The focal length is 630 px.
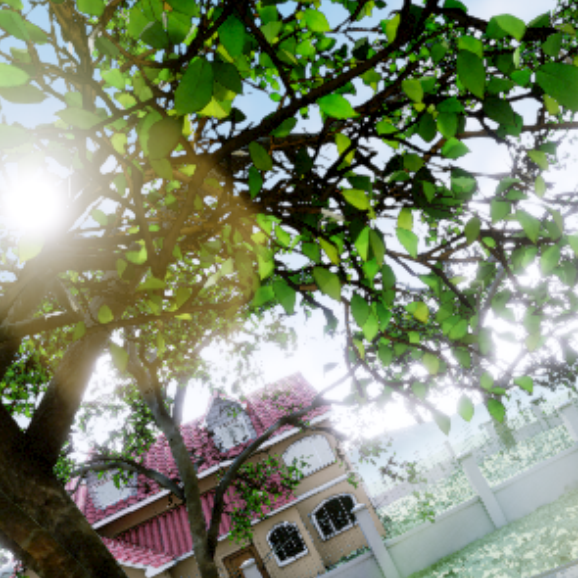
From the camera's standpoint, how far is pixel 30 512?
4594 mm

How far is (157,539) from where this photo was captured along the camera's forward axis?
25.9 m

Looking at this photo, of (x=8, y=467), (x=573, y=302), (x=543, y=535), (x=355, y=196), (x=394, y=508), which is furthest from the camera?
(x=394, y=508)

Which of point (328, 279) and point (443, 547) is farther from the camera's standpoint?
point (443, 547)

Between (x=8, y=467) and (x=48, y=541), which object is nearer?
(x=48, y=541)

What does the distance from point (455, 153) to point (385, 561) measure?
57.5 feet

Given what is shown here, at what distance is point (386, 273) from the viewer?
263 cm

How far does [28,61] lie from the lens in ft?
7.71

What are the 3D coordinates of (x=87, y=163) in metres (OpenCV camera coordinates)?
(-0.73, -0.43, 2.44)

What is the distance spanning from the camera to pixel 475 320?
11.1 feet

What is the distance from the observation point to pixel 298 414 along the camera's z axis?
54.5ft

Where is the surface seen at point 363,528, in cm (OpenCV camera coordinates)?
(223, 718, 1767)

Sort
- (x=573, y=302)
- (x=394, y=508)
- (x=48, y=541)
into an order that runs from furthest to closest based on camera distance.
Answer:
(x=394, y=508)
(x=48, y=541)
(x=573, y=302)

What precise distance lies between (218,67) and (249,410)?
30.2 m

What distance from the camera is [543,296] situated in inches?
108

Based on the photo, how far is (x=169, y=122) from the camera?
5.51 feet

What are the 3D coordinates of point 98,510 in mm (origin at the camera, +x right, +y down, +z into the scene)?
(-8538, 10094, 27395)

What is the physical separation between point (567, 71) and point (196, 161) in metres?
1.31

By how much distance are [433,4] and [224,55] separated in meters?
1.17

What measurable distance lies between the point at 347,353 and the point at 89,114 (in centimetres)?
155

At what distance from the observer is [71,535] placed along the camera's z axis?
4.58 metres

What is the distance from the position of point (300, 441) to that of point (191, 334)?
14.4 metres

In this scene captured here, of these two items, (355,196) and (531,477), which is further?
(531,477)
